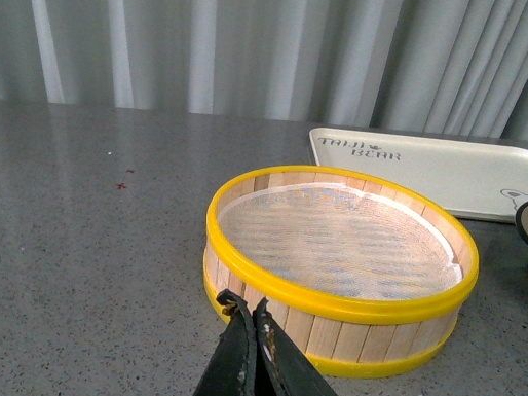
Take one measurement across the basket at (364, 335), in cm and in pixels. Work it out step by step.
Actual size ≈ 20.9 cm
Edges: (210, 204), (454, 326)
Size in the image = √((454 − 210)² + (326 − 204)²) = 273 px
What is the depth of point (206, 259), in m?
0.34
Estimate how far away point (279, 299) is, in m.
0.27
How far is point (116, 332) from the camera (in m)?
0.31
